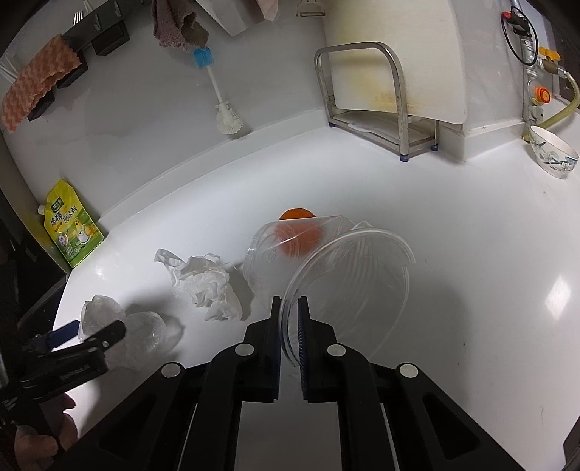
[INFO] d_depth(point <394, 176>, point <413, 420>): 22.6cm
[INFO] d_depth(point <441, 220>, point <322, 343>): 11.8cm
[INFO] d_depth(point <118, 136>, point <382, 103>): 4.4cm
